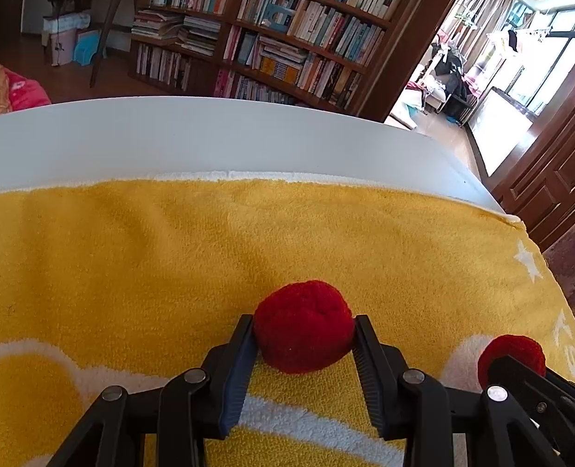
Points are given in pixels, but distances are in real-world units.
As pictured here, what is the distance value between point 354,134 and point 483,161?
3.324 metres

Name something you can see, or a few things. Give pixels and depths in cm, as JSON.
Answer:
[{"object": "bookshelf", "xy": [282, 29], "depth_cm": 114.2}, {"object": "white table", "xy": [189, 141], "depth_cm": 21.5}, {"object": "yellow towel", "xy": [115, 256], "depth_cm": 12.6}]

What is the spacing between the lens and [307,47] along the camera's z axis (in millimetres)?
1141

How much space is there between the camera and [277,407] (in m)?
0.102

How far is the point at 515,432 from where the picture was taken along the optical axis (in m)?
0.042

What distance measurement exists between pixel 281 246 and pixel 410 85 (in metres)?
3.284

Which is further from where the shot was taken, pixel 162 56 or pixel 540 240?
pixel 162 56

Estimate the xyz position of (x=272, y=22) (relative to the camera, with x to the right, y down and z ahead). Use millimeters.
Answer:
(-93, -1051, 1136)

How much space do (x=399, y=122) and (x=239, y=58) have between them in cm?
186.6

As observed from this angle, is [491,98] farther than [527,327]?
Yes

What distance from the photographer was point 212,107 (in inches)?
10.58

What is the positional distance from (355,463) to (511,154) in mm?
1780

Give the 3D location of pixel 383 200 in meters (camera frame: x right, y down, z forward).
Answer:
(0.076, -0.027, 0.218)

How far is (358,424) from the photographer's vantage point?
10.4cm

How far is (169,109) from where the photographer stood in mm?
247

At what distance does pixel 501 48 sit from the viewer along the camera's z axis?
2021 mm

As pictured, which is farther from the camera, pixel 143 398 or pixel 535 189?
pixel 535 189

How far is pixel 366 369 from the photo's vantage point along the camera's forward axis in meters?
0.087
